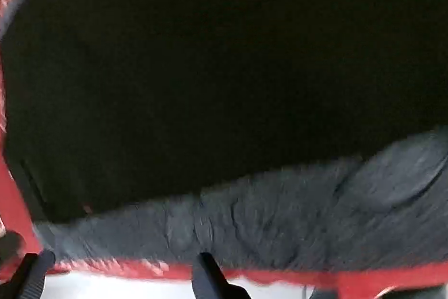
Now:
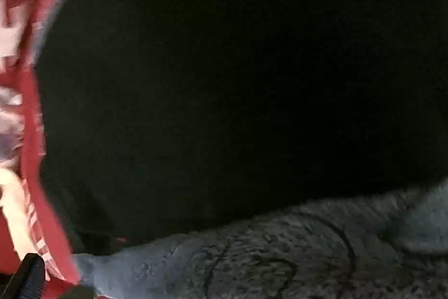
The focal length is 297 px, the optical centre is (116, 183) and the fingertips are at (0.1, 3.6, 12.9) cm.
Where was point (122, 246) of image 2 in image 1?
[89, 215]
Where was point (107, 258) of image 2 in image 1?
[73, 227]
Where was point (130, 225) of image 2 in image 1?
[96, 196]
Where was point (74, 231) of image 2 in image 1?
[35, 202]
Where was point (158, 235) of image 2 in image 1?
[130, 202]
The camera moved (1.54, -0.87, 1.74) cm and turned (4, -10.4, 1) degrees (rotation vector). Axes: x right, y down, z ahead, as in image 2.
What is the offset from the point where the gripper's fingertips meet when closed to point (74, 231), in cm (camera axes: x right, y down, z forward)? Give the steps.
In image 1: (35, 202)
Lens distortion: small
With the camera's turn undone = (35, 202) rotated by (-4, 10.4, -1) degrees = (91, 223)
Disparity in x = 91 - 74 = 17 px
Pixels from centre = 91 - 116 = -25 px
Depth = (focal length * move right - pixels from centre * move ahead) / disparity = (297 * 1.54 - (-25) * 1.74) / 17 = (457.38 - (-43.5)) / 17 = 500.88 / 17 = 29.5 cm
Right of the camera: about -4.3 cm
Down from the camera: about 4.7 cm
Offset = (right, down, depth) - fingertips = (-4.3, 4.7, 29.5) - (0.1, 3.6, 12.9) = (-4.4, 1.1, 16.6) cm
Would the fingertips close on that exact spot? no
